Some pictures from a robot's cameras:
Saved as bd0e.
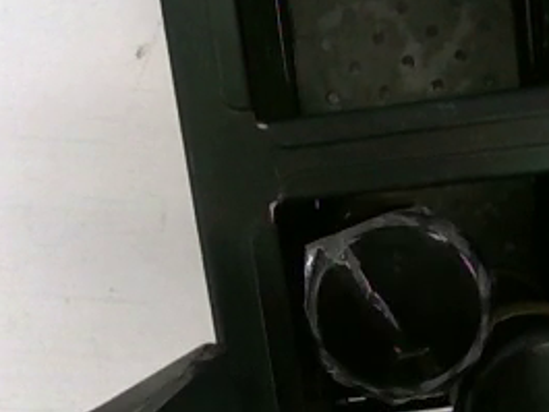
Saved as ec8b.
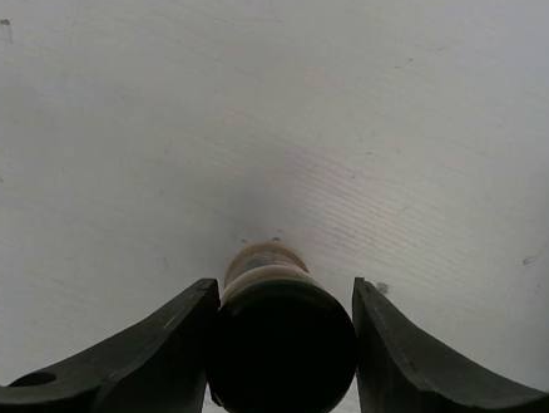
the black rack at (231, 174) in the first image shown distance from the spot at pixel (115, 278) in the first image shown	150 mm
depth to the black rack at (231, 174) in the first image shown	171 mm
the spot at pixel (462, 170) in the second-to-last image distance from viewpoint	163 mm
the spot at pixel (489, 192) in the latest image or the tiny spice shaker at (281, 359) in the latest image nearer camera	the tiny spice shaker at (281, 359) in the latest image
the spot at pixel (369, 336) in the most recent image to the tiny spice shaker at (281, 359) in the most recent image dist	28 mm
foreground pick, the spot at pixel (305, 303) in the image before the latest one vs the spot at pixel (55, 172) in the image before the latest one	the spot at pixel (305, 303) in the image before the latest one
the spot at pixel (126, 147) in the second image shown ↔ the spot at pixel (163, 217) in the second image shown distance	35 mm
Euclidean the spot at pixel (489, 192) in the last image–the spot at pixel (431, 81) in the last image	60 mm
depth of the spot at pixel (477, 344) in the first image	165 mm
